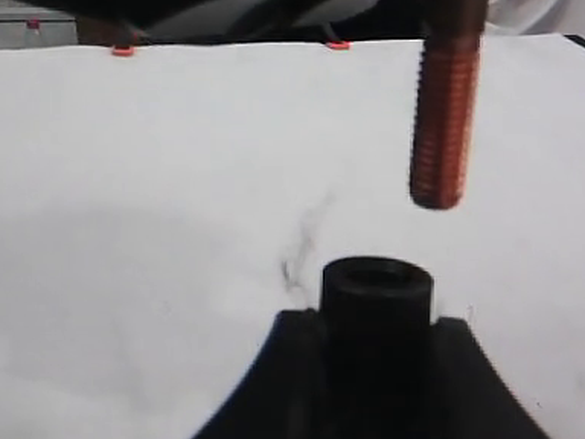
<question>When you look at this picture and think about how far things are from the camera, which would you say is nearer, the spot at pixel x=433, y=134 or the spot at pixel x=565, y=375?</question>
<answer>the spot at pixel x=433, y=134</answer>
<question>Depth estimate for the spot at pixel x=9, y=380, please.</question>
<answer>32.2 centimetres</answer>
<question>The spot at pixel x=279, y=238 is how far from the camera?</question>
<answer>41.7 centimetres</answer>
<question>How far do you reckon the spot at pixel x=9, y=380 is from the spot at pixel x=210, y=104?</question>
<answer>29.5 centimetres</answer>
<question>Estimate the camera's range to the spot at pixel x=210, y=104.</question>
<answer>56.8 centimetres</answer>
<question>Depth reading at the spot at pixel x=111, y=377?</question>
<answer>32.5 centimetres</answer>
